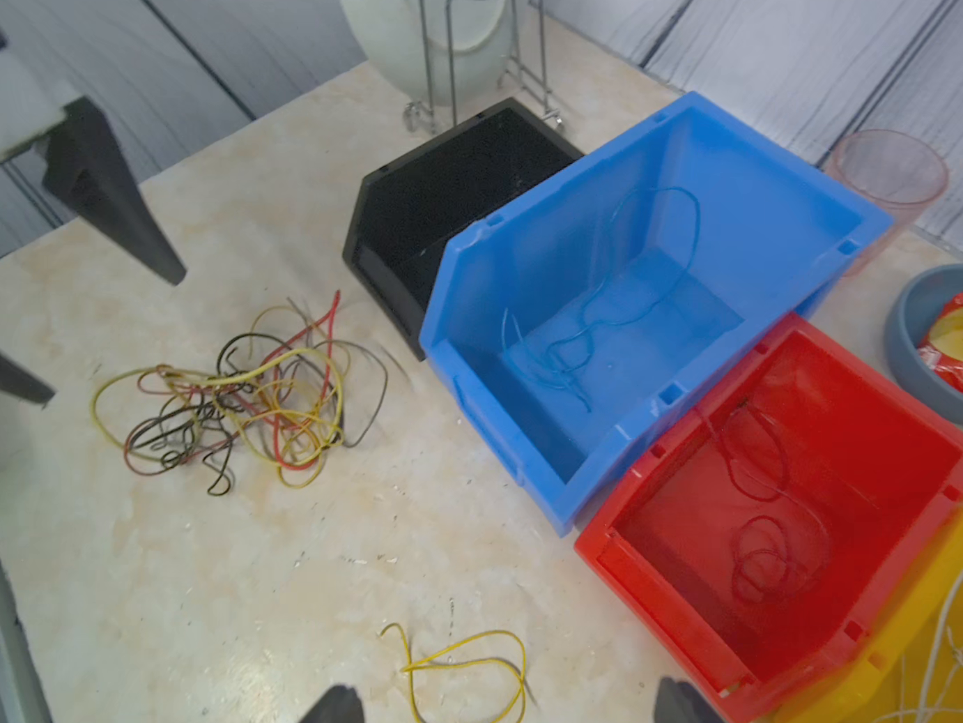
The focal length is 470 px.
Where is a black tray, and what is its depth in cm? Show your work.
Position in the image: (457, 178)
Edges: (373, 295), (520, 104)
Apparent size = √((520 - 373)² + (295 - 104)²) = 241 px
Real size ≈ 18.0 cm
Depth = focal length × real size / apparent size = 470 × 18.0 / 241 = 35.1 cm
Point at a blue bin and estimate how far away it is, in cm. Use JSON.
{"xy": [587, 323], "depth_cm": 37.1}
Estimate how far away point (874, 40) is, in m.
0.361
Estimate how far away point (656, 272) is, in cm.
38.6
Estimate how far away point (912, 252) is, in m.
0.386
